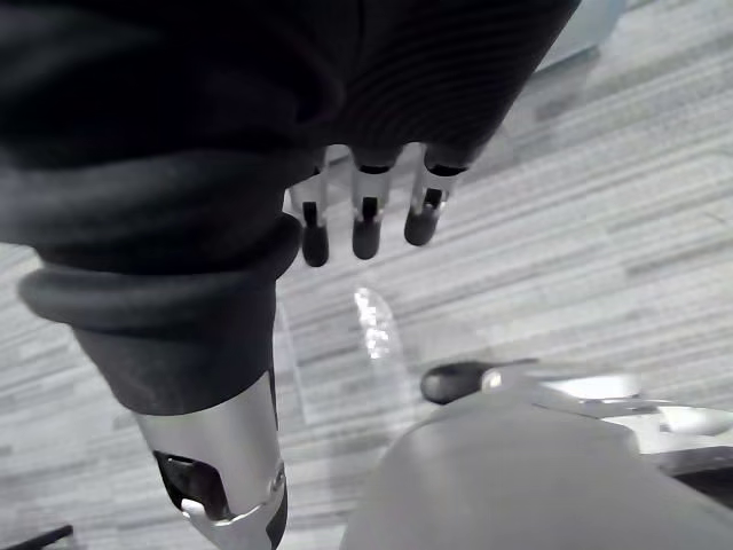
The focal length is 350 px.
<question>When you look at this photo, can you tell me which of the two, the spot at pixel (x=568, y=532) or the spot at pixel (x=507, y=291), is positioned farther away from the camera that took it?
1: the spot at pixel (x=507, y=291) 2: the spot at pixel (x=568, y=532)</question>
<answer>1</answer>
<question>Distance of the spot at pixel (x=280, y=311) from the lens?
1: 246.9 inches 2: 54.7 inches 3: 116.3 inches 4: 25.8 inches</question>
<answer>4</answer>
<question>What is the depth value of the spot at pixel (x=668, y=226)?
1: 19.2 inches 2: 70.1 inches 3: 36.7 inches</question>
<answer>1</answer>
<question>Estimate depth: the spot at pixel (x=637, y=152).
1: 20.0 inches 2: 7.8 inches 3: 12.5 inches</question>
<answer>1</answer>
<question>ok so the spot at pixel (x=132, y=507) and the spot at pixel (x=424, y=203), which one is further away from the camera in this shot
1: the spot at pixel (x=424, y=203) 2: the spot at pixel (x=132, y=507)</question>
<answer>2</answer>
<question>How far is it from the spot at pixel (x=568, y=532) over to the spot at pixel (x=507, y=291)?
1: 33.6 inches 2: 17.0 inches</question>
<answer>2</answer>
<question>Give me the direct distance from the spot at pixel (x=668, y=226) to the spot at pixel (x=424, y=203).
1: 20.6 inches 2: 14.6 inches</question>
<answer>1</answer>
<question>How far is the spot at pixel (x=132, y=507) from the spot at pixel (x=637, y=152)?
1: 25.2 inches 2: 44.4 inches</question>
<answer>2</answer>
